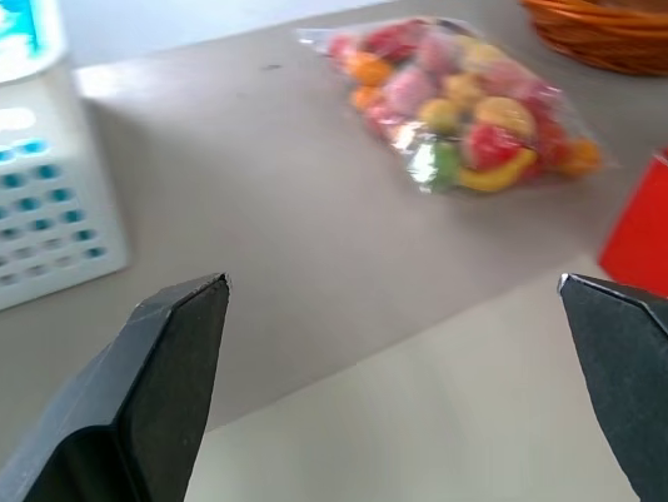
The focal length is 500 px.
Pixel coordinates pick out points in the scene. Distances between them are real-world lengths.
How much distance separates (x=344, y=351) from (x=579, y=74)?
1.165ft

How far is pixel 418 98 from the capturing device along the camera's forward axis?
352 millimetres

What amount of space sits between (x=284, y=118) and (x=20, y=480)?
37.9 cm

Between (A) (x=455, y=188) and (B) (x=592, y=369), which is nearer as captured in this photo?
(B) (x=592, y=369)

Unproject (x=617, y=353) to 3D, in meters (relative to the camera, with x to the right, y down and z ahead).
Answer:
(0.048, 0.018, 0.081)

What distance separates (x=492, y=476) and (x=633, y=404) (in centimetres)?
16.2

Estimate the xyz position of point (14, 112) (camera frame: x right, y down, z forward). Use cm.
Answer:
(-13.7, -6.0, 21.8)

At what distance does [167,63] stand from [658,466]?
49.8 centimetres

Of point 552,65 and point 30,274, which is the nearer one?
point 30,274

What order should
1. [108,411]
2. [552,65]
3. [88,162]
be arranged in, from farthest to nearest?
[552,65] → [88,162] → [108,411]

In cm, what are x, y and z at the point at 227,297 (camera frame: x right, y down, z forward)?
(-2.3, 1.0, 10.8)

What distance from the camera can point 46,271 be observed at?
0.285 m

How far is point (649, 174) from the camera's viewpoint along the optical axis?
0.243m

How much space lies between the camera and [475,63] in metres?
0.364

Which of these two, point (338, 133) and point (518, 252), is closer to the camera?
point (518, 252)

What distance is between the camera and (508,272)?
294 mm

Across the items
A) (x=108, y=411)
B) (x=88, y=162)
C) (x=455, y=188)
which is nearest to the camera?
(x=108, y=411)

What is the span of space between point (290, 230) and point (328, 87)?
176 mm

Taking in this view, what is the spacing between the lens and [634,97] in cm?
41.7

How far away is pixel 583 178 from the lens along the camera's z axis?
0.347 metres

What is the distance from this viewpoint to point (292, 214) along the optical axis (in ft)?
1.097

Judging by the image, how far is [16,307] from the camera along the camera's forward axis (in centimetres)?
28.7

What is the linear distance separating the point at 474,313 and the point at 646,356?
20.7cm
